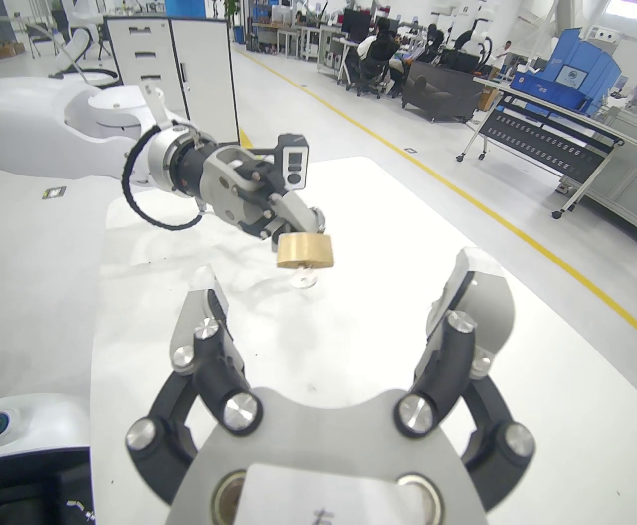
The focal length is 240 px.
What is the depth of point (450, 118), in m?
3.776
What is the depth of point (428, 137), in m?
2.978
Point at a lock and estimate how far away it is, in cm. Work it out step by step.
Pixel: (303, 250)
Opposite edges: (277, 249), (332, 251)
Size in the image = √((332 − 277)² + (251 − 249)²) = 55 px
Physical size ≈ 4.8 cm
Depth = focal length × physical size / size in the image = 240 × 4.8 / 55 = 20.9 cm
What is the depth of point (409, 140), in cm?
280.8
